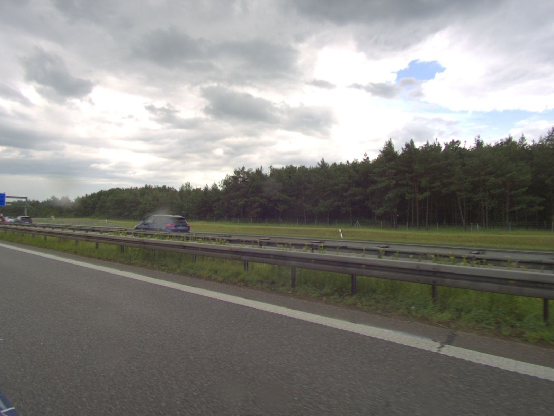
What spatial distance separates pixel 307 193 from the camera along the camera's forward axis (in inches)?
2395

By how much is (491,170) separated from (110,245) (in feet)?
151

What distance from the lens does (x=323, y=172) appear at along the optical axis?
5775 cm

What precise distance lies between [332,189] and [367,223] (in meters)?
8.19

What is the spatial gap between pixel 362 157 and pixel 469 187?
2441cm

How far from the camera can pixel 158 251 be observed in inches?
417

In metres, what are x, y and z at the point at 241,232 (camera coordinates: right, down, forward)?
(-1.29, 0.85, 12.24)

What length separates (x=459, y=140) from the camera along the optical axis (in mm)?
61663

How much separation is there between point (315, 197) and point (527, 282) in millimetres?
55051

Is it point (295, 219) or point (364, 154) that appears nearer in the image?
point (364, 154)

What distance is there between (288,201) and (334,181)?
11.4 m

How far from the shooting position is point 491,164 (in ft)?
150

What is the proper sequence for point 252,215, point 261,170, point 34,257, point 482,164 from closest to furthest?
point 34,257 < point 482,164 < point 252,215 < point 261,170

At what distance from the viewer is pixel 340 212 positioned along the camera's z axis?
60.4 meters

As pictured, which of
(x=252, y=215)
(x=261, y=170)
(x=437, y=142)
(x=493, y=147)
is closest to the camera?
(x=493, y=147)

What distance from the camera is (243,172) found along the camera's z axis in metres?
71.9

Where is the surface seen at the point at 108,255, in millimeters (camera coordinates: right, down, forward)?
(-5494, 1514, 10940)

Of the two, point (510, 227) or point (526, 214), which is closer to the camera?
point (510, 227)

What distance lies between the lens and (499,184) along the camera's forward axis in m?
42.6

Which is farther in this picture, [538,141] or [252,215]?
[252,215]

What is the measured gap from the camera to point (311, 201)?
199 feet

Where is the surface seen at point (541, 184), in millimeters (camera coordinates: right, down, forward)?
(32564, -2772, 45046)

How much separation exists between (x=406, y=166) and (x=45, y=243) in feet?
156
